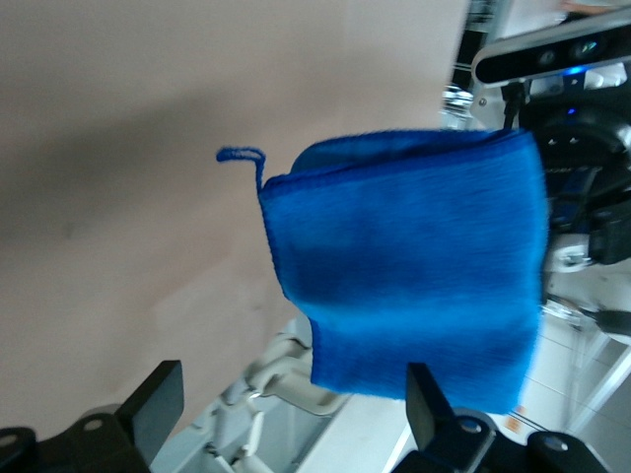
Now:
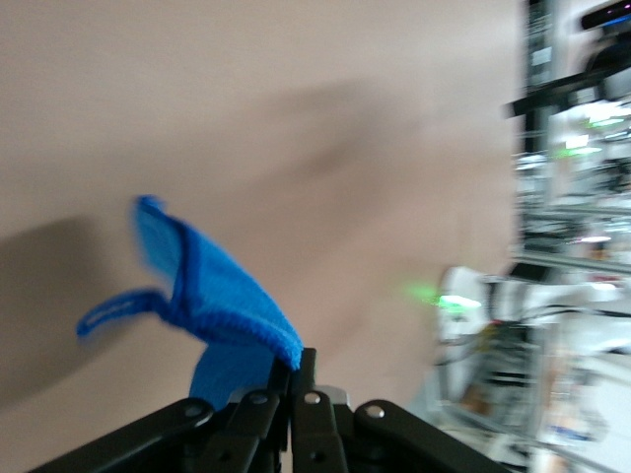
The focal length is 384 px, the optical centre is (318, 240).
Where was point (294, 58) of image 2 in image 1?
out of view
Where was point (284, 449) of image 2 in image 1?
on the gripper
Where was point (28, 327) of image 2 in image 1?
out of view
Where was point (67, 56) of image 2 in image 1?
out of view
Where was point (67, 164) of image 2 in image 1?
out of view
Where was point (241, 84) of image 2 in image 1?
out of view
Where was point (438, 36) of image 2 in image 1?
out of view
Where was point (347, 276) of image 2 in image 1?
[198, 198]
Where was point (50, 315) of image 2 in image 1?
out of view
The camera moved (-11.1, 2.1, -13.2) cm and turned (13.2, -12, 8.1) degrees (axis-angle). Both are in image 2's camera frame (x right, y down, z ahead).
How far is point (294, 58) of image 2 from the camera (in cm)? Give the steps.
In image 1: out of view, so can't triangulate
Estimated depth ≈ 56.4 cm
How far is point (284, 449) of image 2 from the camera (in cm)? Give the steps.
In image 1: it moves with the camera, so can't triangulate
Estimated depth ≈ 13.2 cm
